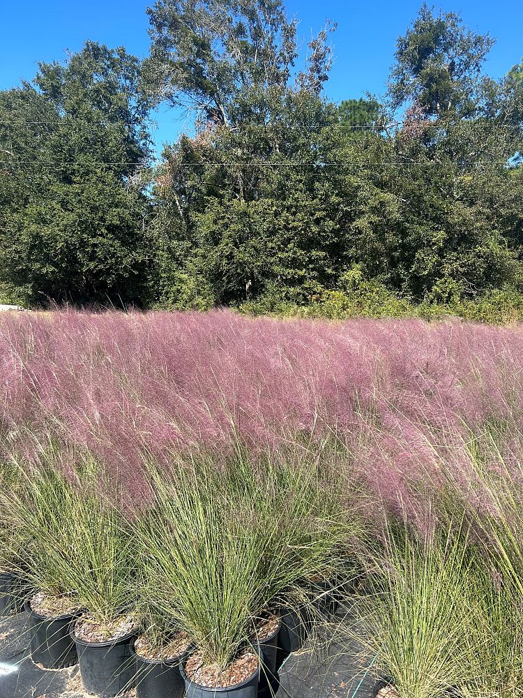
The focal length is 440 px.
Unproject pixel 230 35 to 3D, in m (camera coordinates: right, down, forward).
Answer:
(-1.53, -15.45, 21.55)

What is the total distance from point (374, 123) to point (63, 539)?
19.7 m

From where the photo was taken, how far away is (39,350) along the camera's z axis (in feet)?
14.7

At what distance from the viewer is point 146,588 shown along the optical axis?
1.77 metres

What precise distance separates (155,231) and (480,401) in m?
18.2

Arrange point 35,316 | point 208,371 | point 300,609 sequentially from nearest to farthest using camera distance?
point 300,609 < point 208,371 < point 35,316

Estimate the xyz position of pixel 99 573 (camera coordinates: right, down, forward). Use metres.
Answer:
(-0.71, 0.99, 1.92)

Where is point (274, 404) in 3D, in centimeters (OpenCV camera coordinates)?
(7, 32, 253)

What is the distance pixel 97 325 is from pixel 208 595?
5.40 meters

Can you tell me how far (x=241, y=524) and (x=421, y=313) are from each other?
12389mm

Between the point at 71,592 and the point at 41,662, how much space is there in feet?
1.13

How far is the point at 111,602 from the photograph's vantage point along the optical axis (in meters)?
1.92

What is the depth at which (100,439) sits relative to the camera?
2.16 meters

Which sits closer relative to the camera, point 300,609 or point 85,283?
point 300,609

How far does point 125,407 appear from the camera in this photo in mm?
2371

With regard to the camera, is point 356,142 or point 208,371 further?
point 356,142

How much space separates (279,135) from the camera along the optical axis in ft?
53.1

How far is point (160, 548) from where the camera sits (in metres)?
1.87

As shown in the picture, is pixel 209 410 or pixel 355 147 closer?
pixel 209 410

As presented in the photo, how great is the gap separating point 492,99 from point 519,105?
1.48 m

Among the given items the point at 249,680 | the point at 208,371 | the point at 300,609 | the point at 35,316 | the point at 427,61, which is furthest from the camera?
the point at 427,61

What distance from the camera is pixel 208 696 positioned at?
1.59 metres

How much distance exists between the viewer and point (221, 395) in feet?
8.41
